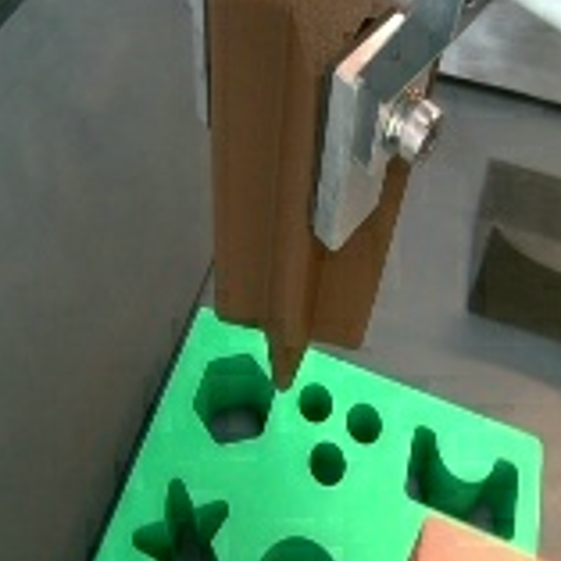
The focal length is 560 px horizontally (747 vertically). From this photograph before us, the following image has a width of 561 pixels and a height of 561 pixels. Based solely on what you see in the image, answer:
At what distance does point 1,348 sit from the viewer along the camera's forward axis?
334 millimetres

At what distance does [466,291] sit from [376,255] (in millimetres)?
333

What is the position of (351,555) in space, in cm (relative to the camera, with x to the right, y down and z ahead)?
(3.9, 11.5, 31.6)

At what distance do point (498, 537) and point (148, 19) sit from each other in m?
0.390

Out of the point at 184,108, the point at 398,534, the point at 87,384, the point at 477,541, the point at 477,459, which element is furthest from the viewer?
the point at 184,108

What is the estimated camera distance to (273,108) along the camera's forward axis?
135mm

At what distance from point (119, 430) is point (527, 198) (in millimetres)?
366

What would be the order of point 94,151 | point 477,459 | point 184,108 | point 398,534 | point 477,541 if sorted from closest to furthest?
point 477,541, point 398,534, point 477,459, point 94,151, point 184,108

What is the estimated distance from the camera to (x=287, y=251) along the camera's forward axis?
0.152m

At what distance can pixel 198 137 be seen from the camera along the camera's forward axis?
19.01 inches

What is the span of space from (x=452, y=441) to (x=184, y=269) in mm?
223

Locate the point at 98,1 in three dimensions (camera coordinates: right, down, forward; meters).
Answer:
(-0.144, -0.165, 0.429)

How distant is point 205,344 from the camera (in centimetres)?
38.2

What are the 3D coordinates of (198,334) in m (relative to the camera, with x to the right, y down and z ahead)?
(-0.057, 0.028, 0.386)

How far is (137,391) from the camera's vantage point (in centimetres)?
40.0

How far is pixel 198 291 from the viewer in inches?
18.03

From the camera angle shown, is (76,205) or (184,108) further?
(184,108)

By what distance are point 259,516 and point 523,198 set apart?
31.9 cm

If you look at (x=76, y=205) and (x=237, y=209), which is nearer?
(x=237, y=209)

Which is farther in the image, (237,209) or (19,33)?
(19,33)

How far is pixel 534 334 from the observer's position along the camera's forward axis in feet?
1.485

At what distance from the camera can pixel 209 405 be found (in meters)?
0.394

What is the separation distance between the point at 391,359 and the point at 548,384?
11.6 cm
